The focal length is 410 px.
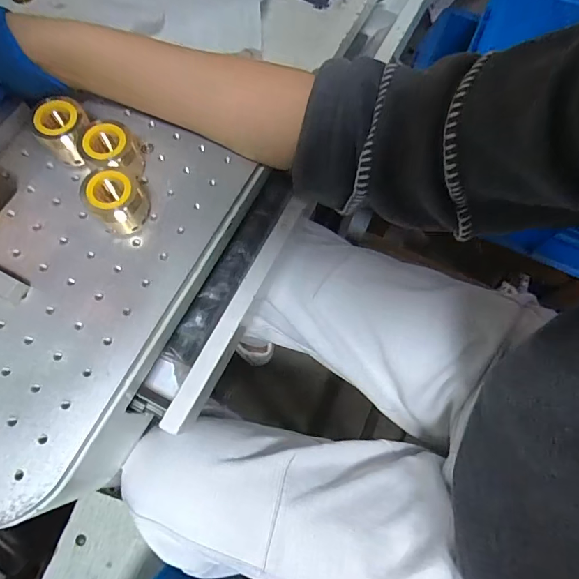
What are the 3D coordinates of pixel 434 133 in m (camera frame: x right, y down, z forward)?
(0.100, -0.107, 0.284)

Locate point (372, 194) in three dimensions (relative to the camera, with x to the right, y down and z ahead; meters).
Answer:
(0.061, -0.071, 0.306)

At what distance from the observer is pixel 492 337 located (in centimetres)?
45.1

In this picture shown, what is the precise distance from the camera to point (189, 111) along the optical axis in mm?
329

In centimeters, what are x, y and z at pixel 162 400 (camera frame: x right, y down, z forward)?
(-11.5, 10.1, 37.3)

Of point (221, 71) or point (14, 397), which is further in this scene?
point (221, 71)

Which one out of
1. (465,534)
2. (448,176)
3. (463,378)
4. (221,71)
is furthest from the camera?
(463,378)

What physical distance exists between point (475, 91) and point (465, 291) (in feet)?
0.872

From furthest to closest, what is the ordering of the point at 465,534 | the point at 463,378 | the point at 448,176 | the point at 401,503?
the point at 463,378 > the point at 401,503 > the point at 465,534 > the point at 448,176

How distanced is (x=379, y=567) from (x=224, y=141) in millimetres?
387

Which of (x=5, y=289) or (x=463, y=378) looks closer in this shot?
(x=5, y=289)

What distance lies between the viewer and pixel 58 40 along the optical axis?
0.988 ft

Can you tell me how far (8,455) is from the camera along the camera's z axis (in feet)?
0.903

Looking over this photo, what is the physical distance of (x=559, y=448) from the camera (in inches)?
10.69

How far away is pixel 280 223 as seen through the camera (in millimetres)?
387

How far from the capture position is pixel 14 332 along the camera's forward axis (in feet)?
0.985

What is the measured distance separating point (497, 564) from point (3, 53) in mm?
521

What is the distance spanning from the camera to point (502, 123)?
244mm

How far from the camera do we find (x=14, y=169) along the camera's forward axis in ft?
1.114

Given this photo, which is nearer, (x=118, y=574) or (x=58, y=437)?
(x=58, y=437)

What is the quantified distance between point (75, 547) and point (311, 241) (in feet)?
1.578

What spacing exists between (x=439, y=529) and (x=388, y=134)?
362mm

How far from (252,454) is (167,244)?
203 millimetres
